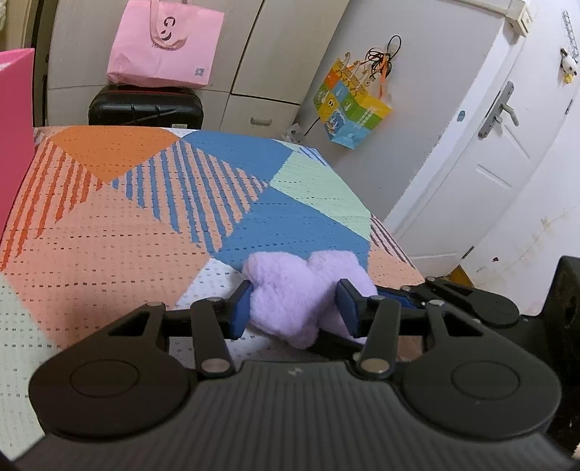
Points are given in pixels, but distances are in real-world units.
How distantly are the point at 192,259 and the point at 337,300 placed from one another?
10.4 cm

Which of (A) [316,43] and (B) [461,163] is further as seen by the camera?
(A) [316,43]

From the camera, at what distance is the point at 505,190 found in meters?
0.99

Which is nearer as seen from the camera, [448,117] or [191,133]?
[191,133]

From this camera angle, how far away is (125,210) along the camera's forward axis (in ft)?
0.61

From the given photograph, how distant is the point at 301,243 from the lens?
238mm

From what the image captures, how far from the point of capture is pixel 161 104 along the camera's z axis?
63.1cm

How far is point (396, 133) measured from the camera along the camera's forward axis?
28.87 inches

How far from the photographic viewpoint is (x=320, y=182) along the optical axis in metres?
0.34

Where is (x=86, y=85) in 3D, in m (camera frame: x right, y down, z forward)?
(-0.663, -0.474, 0.593)

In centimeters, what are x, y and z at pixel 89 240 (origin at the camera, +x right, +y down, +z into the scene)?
(-14.1, 0.5, 15.4)

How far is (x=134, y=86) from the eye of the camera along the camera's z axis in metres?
0.62

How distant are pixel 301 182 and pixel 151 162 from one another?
17.0 cm

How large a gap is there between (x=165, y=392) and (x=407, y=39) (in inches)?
38.27

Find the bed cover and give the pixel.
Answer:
[119, 224]

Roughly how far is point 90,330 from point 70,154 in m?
0.19

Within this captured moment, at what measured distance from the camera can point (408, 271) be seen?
0.905 feet

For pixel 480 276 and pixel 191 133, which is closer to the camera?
pixel 191 133
